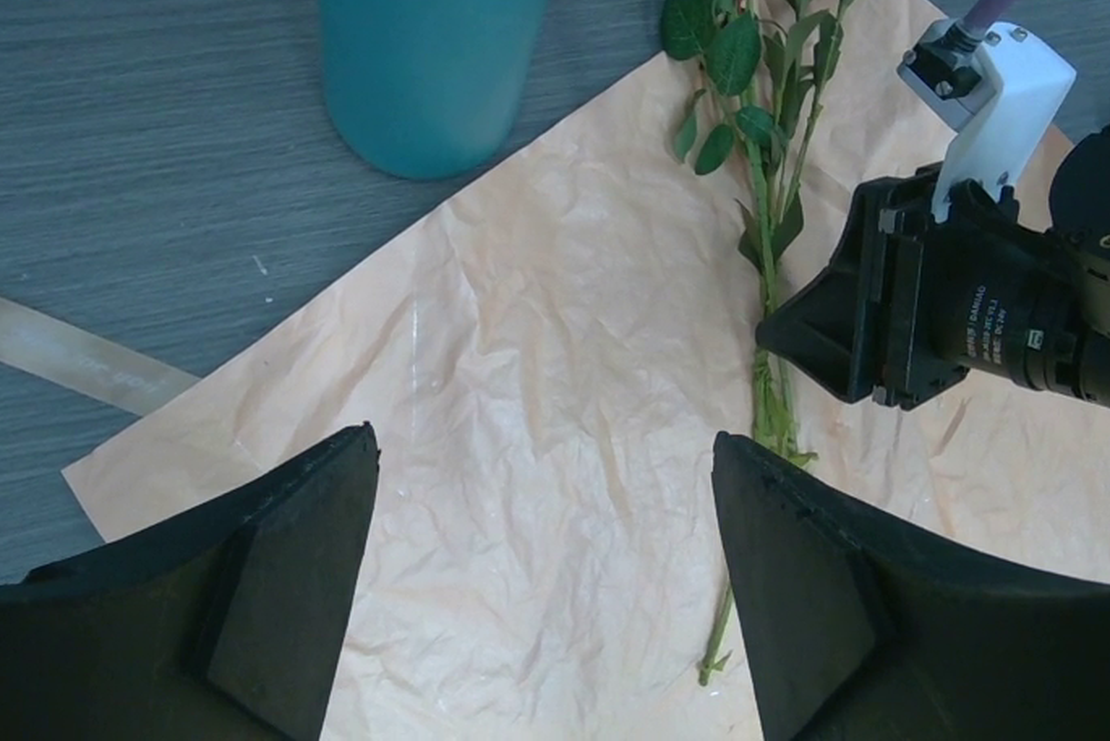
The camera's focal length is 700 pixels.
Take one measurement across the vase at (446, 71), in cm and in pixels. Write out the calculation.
Actual size ≈ 9.1 cm
Edge pixels: (323, 71), (527, 71)
Size in pixels = 527 - 323 = 204 px
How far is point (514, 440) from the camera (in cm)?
35.0
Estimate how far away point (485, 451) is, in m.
0.345
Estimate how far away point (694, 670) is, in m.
0.365
